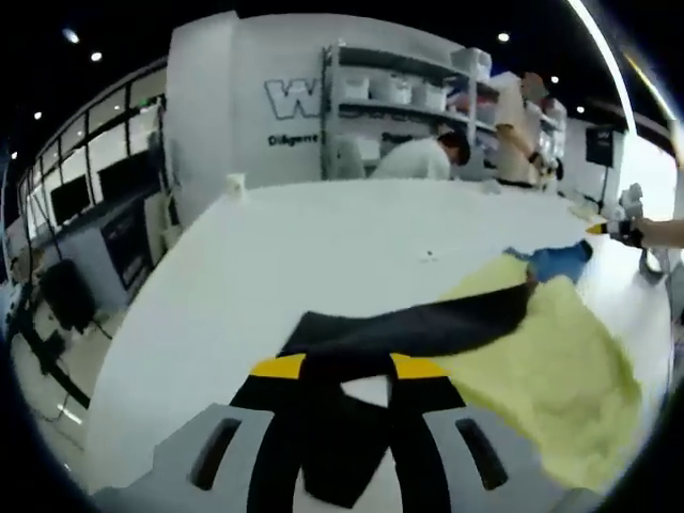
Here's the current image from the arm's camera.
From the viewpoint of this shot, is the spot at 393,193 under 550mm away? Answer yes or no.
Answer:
no
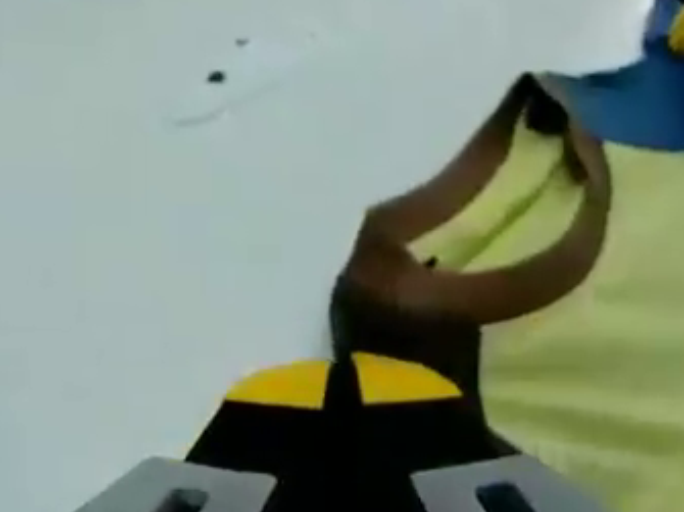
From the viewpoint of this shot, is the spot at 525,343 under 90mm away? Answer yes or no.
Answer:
no
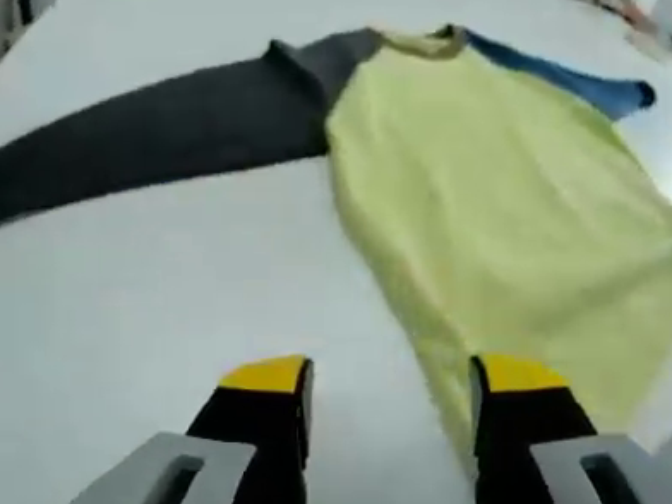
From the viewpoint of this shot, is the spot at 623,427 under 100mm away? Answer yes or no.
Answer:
no
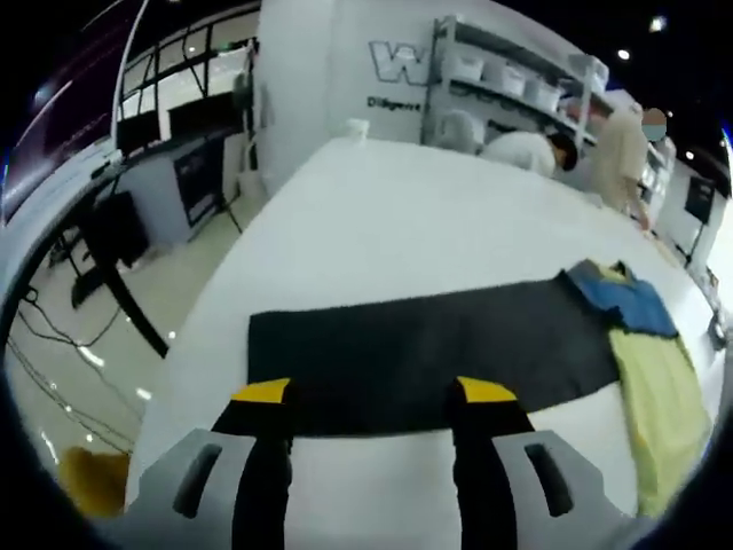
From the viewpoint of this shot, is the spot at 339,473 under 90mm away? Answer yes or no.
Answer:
no
